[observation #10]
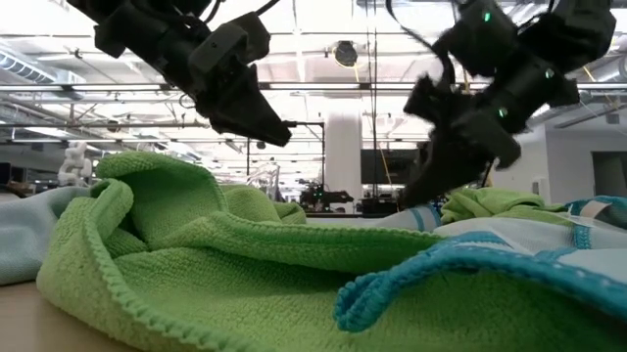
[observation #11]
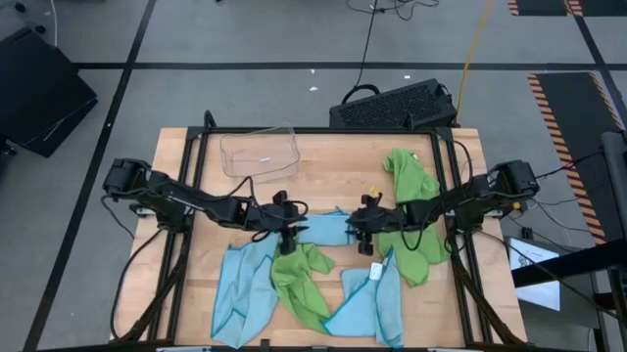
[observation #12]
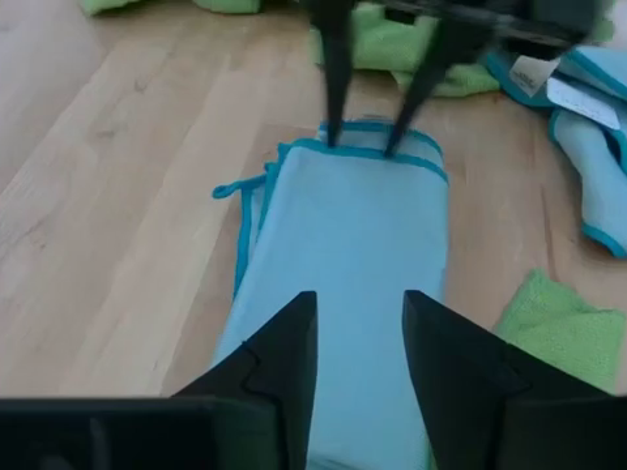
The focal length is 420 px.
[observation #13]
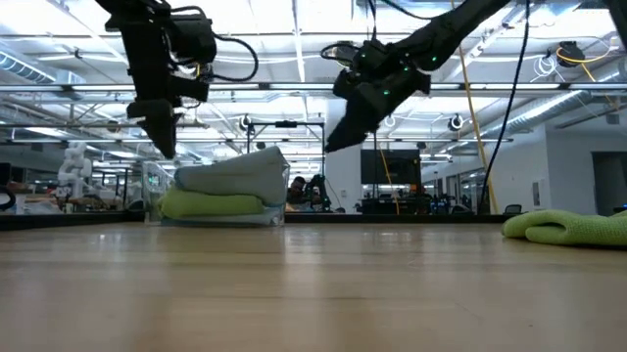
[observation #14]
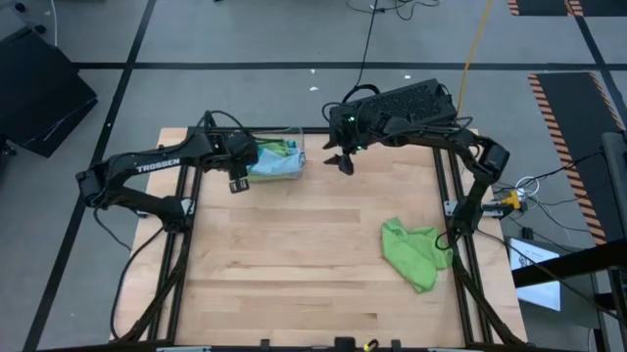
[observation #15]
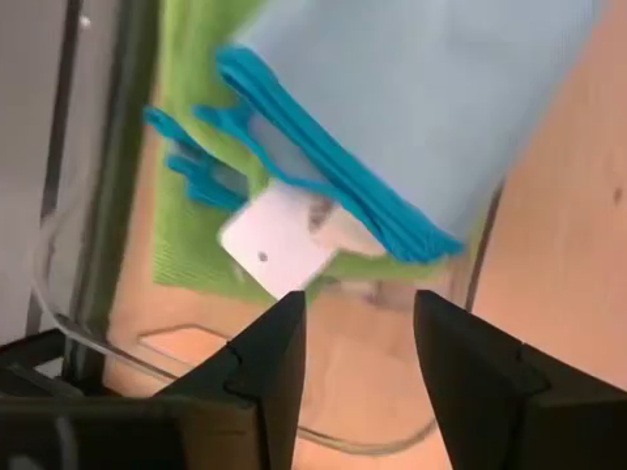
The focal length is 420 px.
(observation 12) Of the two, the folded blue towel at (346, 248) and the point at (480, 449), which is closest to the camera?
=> The point at (480, 449), by the look of it.
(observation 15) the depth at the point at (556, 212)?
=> 18.9 cm or so.
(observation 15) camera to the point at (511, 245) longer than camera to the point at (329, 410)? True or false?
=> False
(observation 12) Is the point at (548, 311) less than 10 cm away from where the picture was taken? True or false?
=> False
